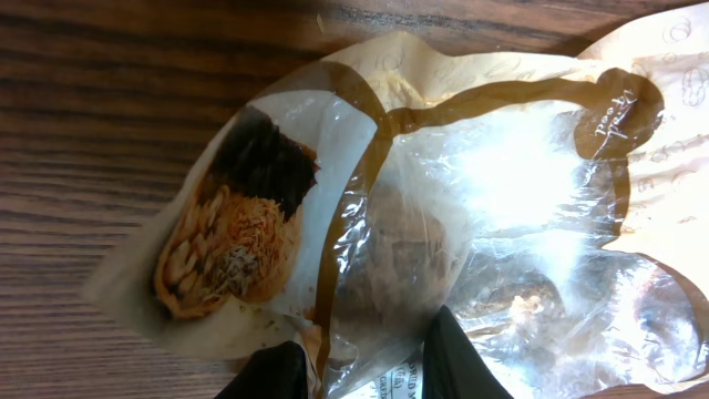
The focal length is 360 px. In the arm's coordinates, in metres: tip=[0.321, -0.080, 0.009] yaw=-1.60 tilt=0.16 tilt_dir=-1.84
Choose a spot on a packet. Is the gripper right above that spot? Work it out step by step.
Packet: at (419, 182)
Spot straight below the gripper: (353, 327)
Gap right in the picture ≈ 0.016 m
Gap up in the picture ≈ 0.039 m
Picture right, in the arm's axes = (cos(yaw), sin(yaw)) = (cos(-1.60), sin(-1.60)) = (-0.029, -1.000)
Picture up, in the arm's axes = (-sin(yaw), cos(yaw)) = (1.000, -0.029)
Move = gap right * picture right + gap up * picture up = 0.016 * (-0.029, -1.000) + 0.039 * (1.000, -0.029) = (0.039, -0.017) m
Goal = tip + move = (0.321, -0.080) + (0.039, -0.017) = (0.360, -0.097) m
Length of the move = sqrt(0.039^2 + (-0.017)^2) = 0.043 m
Lined up (within 0.02 m)? 0.043 >= 0.02, so no
